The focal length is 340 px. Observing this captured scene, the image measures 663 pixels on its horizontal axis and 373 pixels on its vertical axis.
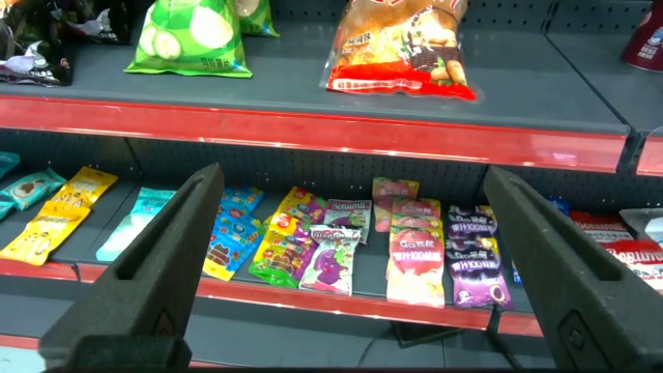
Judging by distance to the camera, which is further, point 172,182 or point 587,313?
point 172,182

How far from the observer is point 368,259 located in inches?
27.99

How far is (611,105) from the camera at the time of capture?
1.309ft

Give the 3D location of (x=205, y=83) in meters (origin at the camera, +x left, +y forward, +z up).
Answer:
(0.161, 0.421, 0.137)

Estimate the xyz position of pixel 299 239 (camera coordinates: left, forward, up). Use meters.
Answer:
(0.074, 0.722, -0.100)

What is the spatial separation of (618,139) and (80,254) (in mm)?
956

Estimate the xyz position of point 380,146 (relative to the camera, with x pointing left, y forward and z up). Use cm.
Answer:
(-5.1, 37.7, 5.1)

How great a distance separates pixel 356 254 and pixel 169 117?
0.46 m

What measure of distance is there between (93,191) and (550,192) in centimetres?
112.1

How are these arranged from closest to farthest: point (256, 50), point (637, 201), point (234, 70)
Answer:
point (234, 70), point (256, 50), point (637, 201)

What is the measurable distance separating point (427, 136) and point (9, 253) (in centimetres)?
93.6

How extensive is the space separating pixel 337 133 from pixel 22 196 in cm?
93.1

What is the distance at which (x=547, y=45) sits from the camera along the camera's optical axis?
1.725ft

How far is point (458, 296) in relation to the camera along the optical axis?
64.8 cm

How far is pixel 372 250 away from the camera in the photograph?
0.73 m

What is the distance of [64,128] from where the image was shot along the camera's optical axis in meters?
0.41

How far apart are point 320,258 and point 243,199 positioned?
245mm

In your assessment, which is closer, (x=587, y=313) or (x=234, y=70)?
(x=587, y=313)

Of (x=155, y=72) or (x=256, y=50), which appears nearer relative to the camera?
(x=155, y=72)

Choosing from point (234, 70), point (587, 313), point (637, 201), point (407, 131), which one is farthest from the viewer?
point (637, 201)

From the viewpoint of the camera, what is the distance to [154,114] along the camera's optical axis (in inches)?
15.42

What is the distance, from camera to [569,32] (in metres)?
0.56

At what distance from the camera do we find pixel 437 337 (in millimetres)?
968
